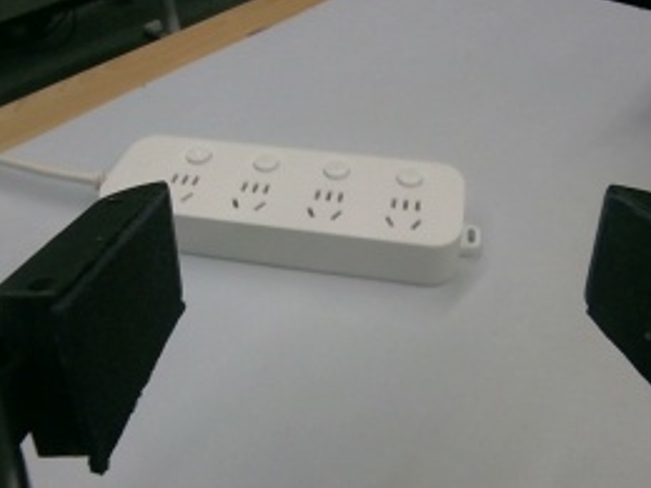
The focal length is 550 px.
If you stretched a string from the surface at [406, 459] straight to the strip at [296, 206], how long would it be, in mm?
140
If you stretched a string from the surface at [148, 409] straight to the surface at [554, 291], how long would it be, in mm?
213
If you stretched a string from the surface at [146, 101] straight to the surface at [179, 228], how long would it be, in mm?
177
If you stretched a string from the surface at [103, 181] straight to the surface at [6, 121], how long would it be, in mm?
193
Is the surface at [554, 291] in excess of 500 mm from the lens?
No.
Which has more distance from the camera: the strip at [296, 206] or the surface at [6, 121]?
surface at [6, 121]
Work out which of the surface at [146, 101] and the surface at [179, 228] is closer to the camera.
surface at [179, 228]
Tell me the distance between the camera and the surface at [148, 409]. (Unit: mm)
254
